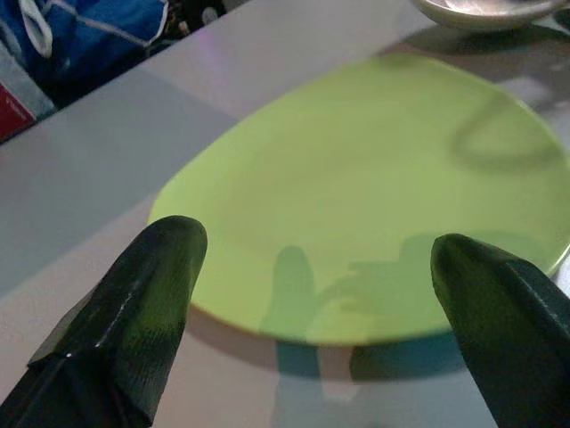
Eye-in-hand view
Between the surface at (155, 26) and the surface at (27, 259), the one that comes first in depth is the surface at (27, 259).
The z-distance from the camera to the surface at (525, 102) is 22 centimeters.
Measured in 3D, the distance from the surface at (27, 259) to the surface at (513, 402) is 32 centimeters.
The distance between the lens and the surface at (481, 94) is 22 centimeters.
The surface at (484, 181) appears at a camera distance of 18 centimeters.
